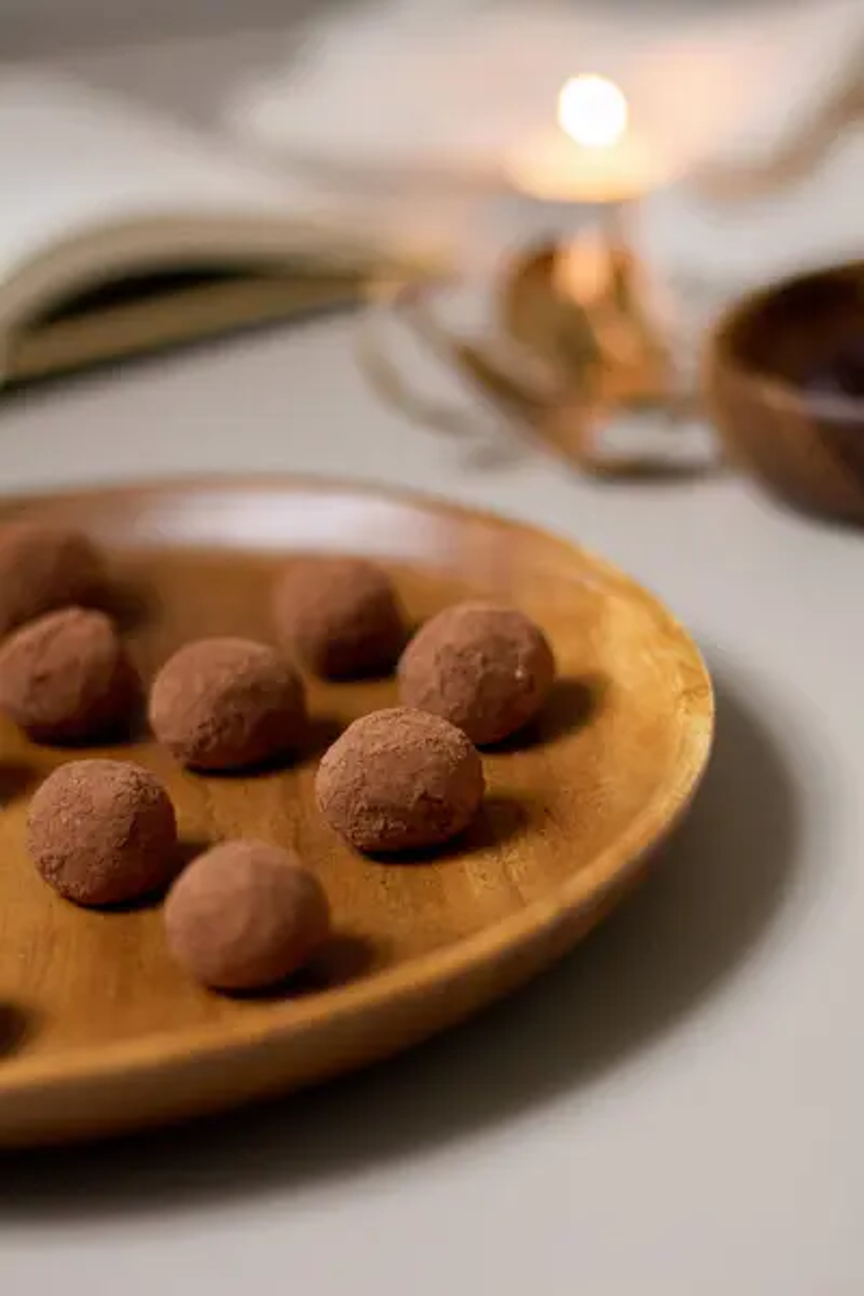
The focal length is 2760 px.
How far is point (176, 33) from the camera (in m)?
0.864
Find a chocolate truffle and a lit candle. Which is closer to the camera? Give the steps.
Chocolate truffle: pixel (400, 783), depth ≈ 43.2 cm
Lit candle: pixel (586, 150), depth ≈ 77.5 cm
Compare the depths: 43.2 < 77.5
Answer: chocolate truffle
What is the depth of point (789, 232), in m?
0.707
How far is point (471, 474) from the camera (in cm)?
60.2
